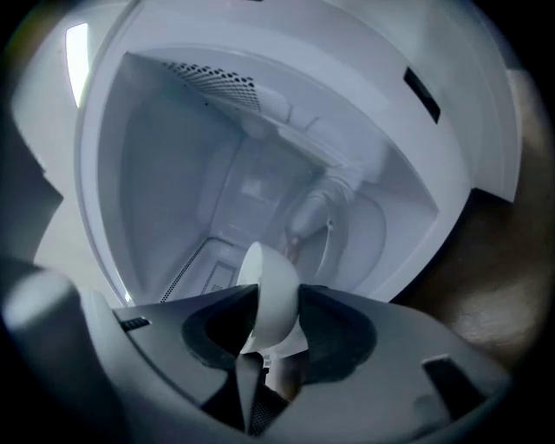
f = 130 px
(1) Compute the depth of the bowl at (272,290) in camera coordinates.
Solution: 0.09 m.
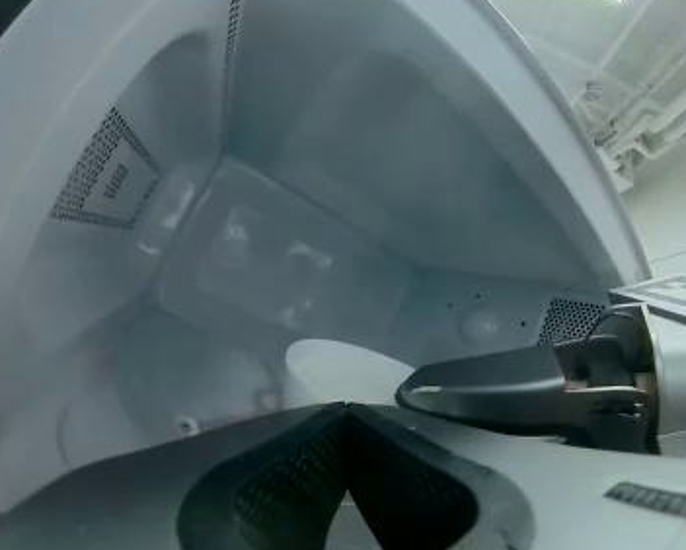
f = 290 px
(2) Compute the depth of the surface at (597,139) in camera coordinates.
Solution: 1.89 m.
